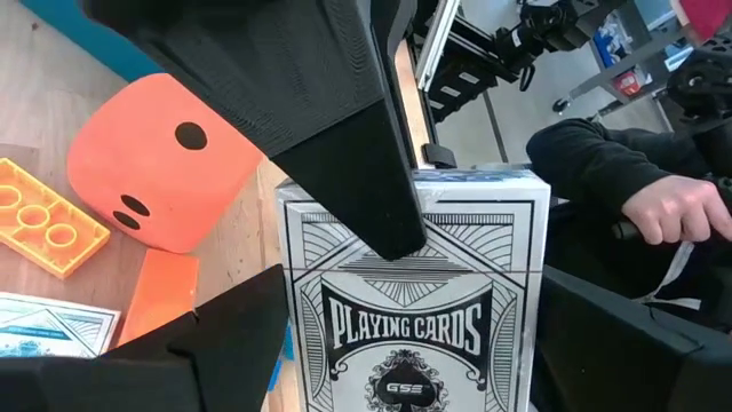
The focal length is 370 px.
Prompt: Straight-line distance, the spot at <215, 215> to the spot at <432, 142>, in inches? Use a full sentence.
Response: The actual distance between the spot at <215, 215> and the spot at <432, 142> is close to 13.2 in.

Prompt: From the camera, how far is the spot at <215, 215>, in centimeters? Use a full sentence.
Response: Measured from the camera, the spot at <215, 215> is 20.9 cm away.

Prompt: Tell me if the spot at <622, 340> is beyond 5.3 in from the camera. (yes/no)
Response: No.

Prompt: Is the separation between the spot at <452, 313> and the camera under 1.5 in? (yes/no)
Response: No.

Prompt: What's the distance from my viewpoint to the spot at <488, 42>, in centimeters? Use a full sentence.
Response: The depth of the spot at <488, 42> is 65.7 cm.

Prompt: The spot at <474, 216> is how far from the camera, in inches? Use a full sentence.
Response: The depth of the spot at <474, 216> is 3.3 in.

